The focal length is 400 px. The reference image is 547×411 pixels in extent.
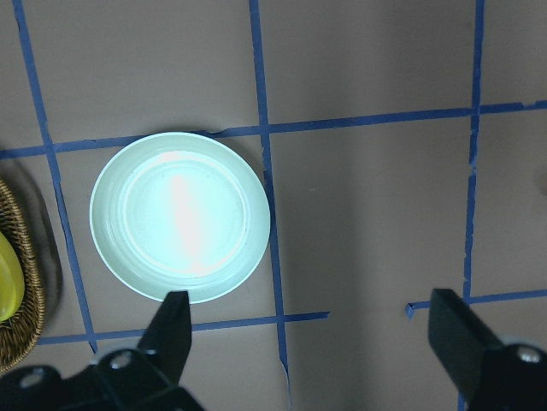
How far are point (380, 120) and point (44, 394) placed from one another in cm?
41.8

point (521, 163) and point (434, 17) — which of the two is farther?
point (521, 163)

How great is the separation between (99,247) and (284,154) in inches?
9.11

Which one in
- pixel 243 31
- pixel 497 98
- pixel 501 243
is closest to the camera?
pixel 243 31

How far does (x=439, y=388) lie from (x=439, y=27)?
45.8 cm

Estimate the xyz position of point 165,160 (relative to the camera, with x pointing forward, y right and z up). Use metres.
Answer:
(0.439, -0.126, 0.048)

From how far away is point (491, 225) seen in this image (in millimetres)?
488

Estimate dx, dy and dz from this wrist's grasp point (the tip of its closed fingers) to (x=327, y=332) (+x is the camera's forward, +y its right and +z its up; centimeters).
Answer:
(35.5, 4.9, -12.6)

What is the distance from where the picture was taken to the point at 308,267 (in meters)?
0.489

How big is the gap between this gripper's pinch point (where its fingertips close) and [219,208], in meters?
0.312

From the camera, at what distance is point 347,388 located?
1.764 feet

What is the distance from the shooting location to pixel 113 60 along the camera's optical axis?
0.420 meters

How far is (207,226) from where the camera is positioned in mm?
464

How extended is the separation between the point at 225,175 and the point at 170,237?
3.90 inches

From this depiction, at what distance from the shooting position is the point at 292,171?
458mm

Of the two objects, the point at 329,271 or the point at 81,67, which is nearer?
the point at 81,67

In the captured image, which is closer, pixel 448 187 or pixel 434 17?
pixel 434 17

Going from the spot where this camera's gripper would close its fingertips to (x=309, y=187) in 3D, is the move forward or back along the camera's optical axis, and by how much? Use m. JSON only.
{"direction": "forward", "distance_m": 0.305}

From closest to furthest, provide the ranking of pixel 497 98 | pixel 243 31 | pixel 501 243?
pixel 243 31 → pixel 497 98 → pixel 501 243

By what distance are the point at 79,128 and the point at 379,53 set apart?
1.101 ft

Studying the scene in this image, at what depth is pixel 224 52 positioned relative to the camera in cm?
42.3

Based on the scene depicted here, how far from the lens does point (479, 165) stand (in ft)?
1.534

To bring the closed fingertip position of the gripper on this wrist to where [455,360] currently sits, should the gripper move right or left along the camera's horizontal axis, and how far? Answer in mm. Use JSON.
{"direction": "right", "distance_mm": 43}

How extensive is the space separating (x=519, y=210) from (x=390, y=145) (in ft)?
0.602

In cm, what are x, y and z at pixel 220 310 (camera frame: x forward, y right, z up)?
(49.9, -7.4, -13.2)

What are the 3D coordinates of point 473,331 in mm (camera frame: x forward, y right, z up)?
(114, 55, -37)

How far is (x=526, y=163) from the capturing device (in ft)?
1.543
